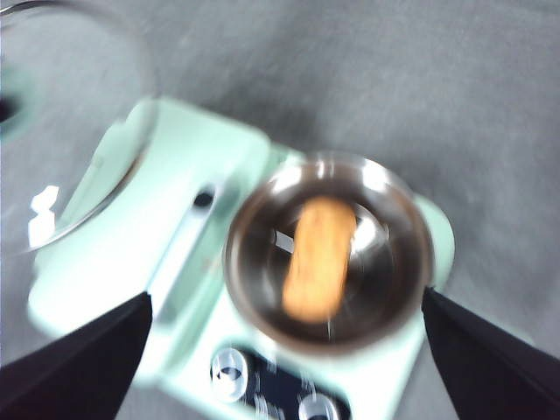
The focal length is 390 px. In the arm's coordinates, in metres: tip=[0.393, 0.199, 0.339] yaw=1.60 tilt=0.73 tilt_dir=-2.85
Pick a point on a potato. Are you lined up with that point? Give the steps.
Potato: at (319, 255)
Where the gripper would land if it went straight down: (341, 327)
Offset right in the image ≈ -0.013 m
Offset up in the image ≈ 0.050 m
Image right, in the arm's axes = (cos(yaw), sin(yaw)) = (cos(1.60), sin(1.60)) = (-0.029, 1.000)
Image up, in the arm's axes = (-sin(yaw), cos(yaw)) = (-1.000, -0.029)
Move = offset right · image right + offset up · image up = -0.013 · (-0.029, 1.000) + 0.050 · (-1.000, -0.029) = (-0.050, -0.014) m
Target = tip + move = (0.393, 0.199) + (-0.050, -0.014) = (0.343, 0.185) m
Distance to move = √((-0.050)² + (-0.014)²) = 0.052 m
Lined up (within 0.02 m)? 0.052 ≥ 0.02, so no
